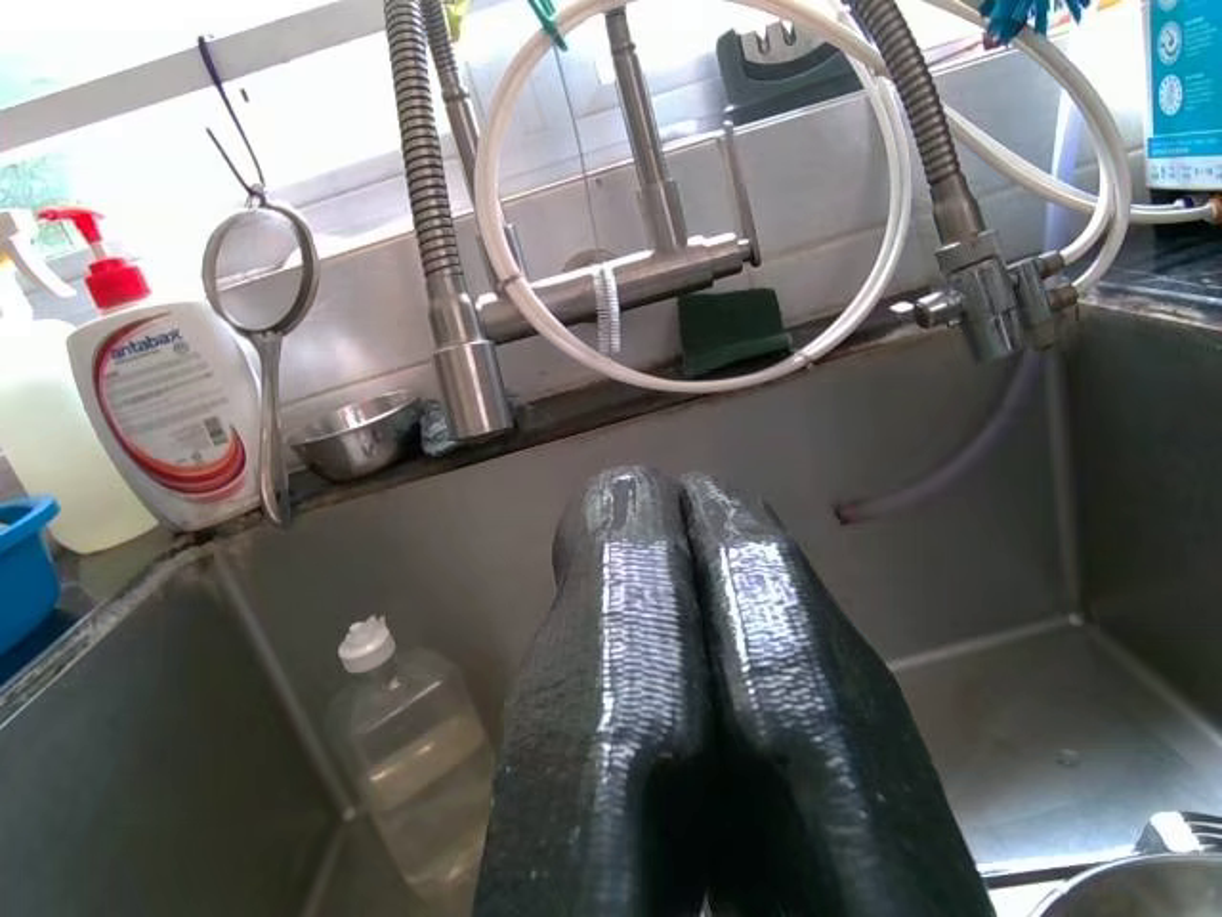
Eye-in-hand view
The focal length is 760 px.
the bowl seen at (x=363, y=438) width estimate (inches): 3
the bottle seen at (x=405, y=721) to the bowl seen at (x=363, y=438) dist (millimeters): 169
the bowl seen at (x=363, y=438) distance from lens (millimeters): 465
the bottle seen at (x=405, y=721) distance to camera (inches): 17
